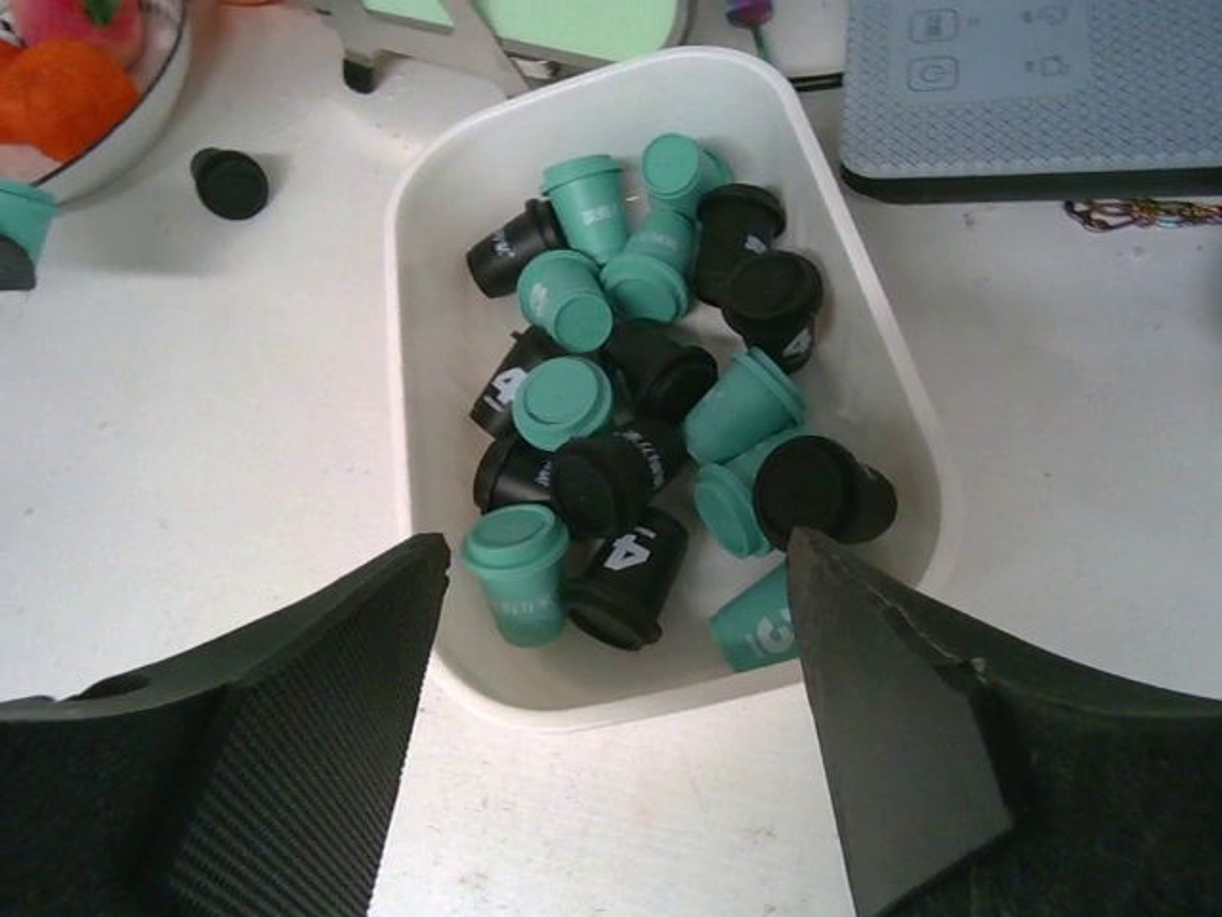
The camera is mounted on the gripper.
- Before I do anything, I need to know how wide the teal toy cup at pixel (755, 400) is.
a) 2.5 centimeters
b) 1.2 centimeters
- a)
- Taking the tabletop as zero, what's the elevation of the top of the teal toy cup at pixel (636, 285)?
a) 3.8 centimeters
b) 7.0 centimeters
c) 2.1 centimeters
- a)
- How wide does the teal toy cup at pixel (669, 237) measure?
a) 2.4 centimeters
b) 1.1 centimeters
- a)
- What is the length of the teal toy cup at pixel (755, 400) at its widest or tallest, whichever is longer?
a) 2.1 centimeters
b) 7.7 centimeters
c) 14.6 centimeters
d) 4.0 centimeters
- d)
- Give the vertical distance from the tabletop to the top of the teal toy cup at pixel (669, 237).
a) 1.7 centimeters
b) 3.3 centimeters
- b)
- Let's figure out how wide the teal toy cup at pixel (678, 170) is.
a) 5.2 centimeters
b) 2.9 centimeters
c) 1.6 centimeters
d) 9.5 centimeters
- b)
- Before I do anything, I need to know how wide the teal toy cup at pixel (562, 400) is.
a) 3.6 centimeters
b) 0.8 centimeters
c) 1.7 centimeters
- a)
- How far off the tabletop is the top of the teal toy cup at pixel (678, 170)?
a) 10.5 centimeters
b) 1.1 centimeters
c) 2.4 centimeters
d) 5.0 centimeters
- d)
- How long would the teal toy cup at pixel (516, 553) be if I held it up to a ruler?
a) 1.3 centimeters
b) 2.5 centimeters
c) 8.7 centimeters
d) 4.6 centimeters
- d)
